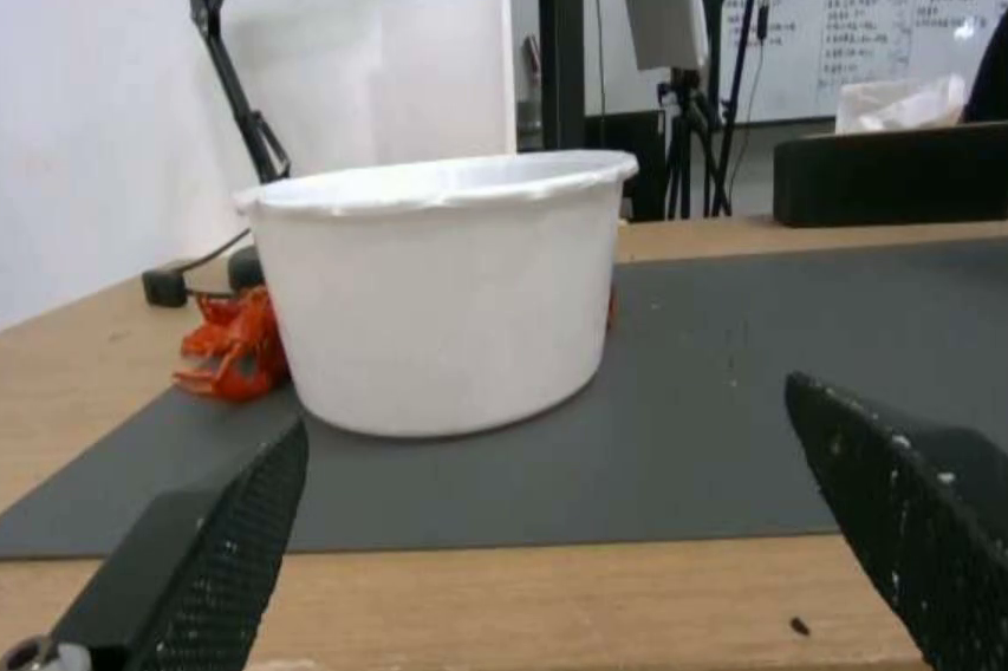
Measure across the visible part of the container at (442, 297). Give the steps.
Physical span ≈ 17.2 cm
Endpoints: (277, 314), (609, 281)
Span in pixels = √((609 − 277)² + (314 − 281)²) = 334 px
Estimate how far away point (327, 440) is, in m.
0.292
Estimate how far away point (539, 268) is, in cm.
26.2
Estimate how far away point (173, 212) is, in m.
0.794
